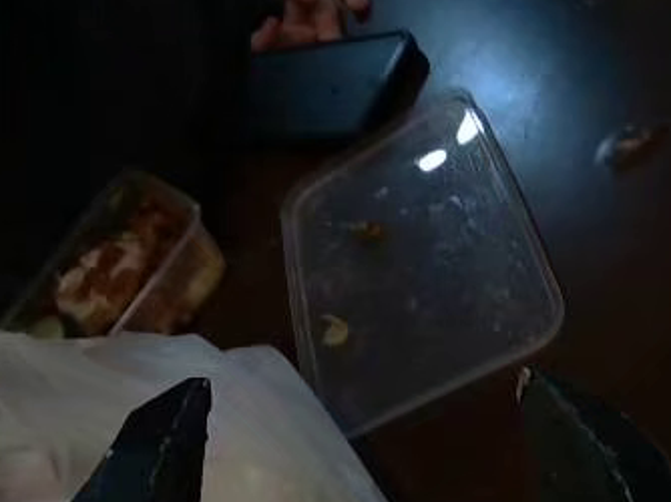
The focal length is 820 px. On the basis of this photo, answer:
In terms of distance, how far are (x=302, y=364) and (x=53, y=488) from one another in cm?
13.1

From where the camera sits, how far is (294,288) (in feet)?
1.319

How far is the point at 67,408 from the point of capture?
0.945 feet

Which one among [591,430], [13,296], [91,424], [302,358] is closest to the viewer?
[591,430]

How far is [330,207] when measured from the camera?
0.423m

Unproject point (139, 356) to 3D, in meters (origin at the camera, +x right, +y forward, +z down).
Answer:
(-0.075, 0.311, 0.040)

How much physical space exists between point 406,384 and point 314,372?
4.9 cm

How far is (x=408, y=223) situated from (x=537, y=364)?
0.106 metres

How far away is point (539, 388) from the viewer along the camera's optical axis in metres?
0.105

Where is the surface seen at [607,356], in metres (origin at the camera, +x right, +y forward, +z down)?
(0.093, 0.287, 0.036)

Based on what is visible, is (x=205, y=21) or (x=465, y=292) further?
(x=205, y=21)

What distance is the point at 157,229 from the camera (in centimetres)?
46.2

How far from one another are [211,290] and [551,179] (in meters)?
0.189

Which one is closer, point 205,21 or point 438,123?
point 438,123

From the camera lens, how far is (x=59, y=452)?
27.8 cm

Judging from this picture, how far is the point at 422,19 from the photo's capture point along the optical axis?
1.577ft

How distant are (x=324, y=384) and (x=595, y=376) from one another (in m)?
0.117

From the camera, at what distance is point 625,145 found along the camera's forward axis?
338mm

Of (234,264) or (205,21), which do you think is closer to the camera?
(234,264)

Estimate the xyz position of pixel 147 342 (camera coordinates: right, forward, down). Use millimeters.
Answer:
(-75, 324, 36)

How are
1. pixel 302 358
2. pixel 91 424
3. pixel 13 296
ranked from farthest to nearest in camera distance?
pixel 13 296
pixel 302 358
pixel 91 424

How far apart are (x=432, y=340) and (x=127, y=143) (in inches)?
10.53

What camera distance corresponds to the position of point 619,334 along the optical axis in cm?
28.9
